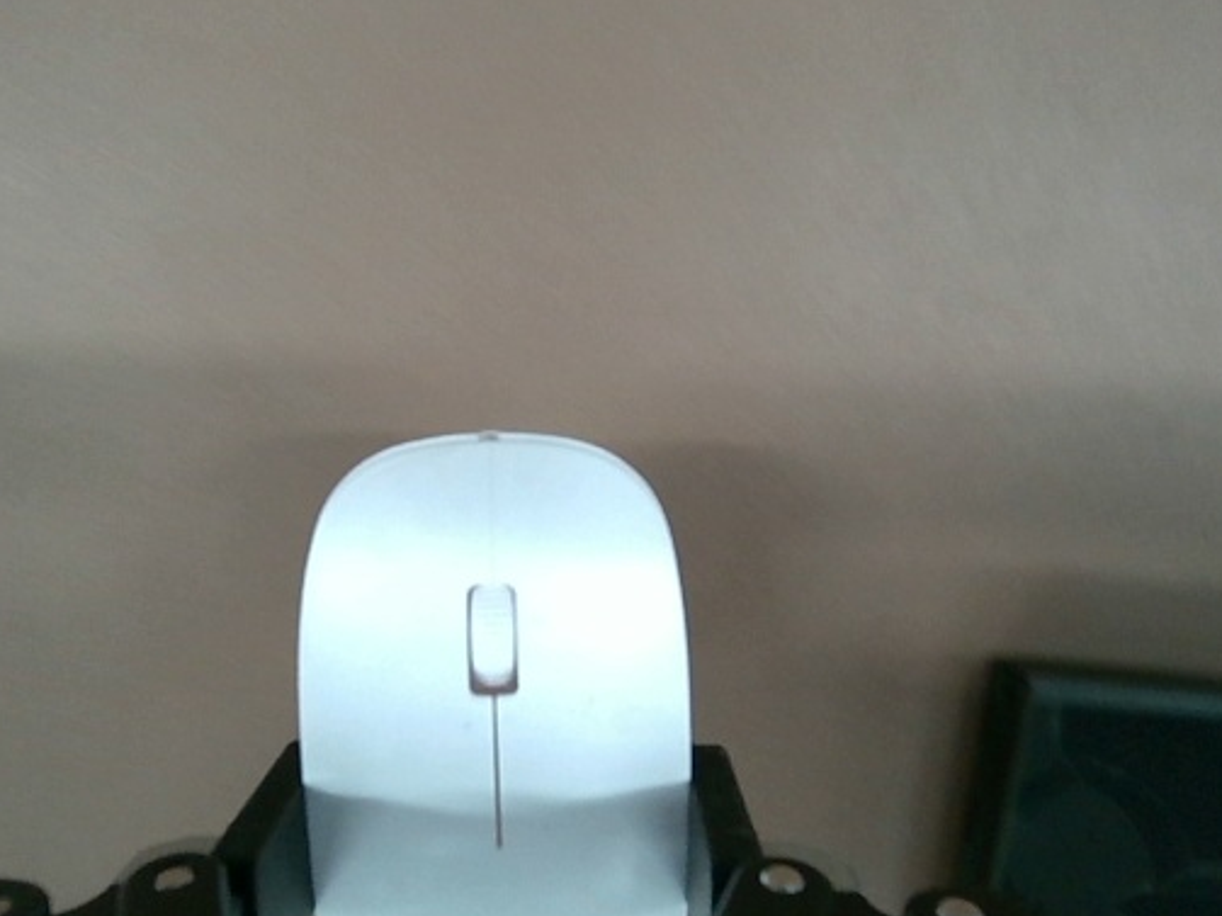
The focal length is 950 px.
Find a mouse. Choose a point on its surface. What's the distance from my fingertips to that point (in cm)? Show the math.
Where the fingertips would meet: at (504, 823), depth ≈ 16.4 cm
Mouse: at (494, 676), depth ≈ 13.7 cm
Ahead = object depth - fingertip depth = 13.7 - 16.4 = -2.7 cm
Right of the fingertips ≈ 0.0 cm
Down from the fingertips ≈ -3.2 cm
Total distance = sqrt(ahead^2 + right^2 + down^2) = sqrt((-2.7)^2 + 0.0^2 + (-3.2)^2) = 4.2 cm
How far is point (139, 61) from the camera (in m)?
0.180
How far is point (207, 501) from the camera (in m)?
0.192
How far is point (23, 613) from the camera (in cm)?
19.5
